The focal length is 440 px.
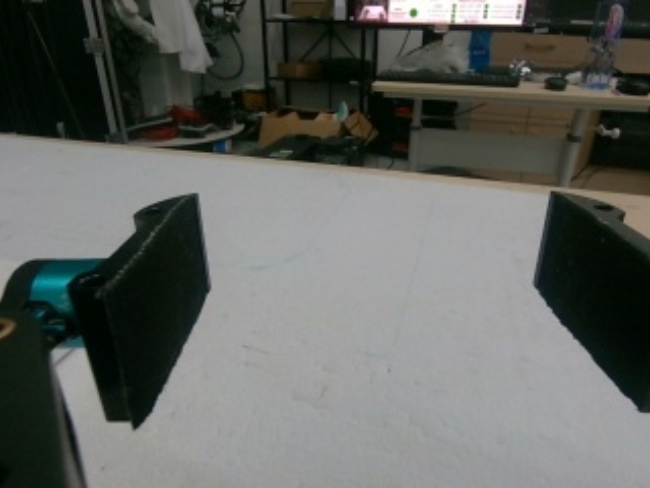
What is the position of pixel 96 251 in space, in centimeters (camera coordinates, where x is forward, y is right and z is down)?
(28.5, -14.6, 0.5)

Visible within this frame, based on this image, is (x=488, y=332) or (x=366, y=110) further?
(x=366, y=110)

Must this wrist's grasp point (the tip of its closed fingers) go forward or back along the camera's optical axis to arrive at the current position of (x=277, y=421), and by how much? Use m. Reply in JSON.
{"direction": "forward", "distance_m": 0.053}

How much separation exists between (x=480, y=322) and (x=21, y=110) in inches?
66.58

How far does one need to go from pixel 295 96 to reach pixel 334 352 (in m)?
3.34

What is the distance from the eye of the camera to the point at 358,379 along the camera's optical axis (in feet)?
0.60

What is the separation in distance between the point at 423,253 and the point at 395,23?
5.053ft

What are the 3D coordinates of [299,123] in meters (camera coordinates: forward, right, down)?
(2.518, -0.143, -0.688)

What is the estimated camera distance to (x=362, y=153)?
208.8 centimetres

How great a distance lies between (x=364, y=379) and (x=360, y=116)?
2.70 metres

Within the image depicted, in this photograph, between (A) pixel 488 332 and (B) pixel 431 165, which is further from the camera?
(B) pixel 431 165

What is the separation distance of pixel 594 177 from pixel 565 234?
2533 mm

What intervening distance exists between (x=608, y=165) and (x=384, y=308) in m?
2.50

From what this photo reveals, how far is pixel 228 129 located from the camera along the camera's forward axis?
3.02m

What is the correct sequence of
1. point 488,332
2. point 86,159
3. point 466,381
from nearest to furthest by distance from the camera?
1. point 466,381
2. point 488,332
3. point 86,159

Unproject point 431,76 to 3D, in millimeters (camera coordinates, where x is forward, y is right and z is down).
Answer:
(1400, 342, -537)

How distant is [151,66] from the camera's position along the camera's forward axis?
2.78 meters

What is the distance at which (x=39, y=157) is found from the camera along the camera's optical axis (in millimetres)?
479

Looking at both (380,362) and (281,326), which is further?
(281,326)

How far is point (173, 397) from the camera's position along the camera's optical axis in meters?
0.17

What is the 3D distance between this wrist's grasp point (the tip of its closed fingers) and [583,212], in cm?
4.9

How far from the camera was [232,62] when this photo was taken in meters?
3.34

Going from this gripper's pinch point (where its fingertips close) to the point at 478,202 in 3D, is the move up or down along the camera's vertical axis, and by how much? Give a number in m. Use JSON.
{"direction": "up", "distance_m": 0.041}

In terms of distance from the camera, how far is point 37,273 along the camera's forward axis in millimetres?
83

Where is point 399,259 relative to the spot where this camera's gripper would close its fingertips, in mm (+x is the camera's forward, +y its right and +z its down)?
(164, 35, 3)

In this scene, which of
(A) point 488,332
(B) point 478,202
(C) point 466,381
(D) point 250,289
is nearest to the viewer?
(C) point 466,381

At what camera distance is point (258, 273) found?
0.26 meters
